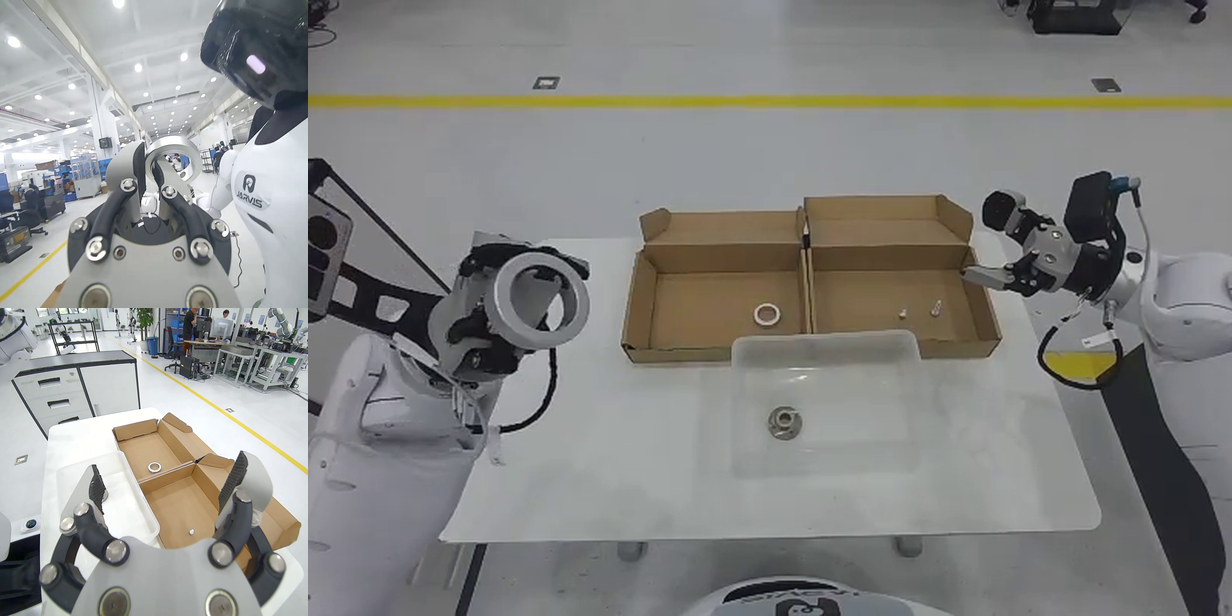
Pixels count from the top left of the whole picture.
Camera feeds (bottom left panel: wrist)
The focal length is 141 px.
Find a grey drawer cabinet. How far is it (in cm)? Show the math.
Pixel: (79, 384)
Opposite edges: (23, 402), (136, 368)
Size in pixels = √((136 - 23)² + (402 - 368)²) = 118 px
Real size ≈ 76.8 cm
Distance from the camera = focal length × real size / size in pixels = 141 × 76.8 / 118 = 91.8 cm
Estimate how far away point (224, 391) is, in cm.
298.2
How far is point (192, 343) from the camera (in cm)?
331.7
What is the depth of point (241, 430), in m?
1.974
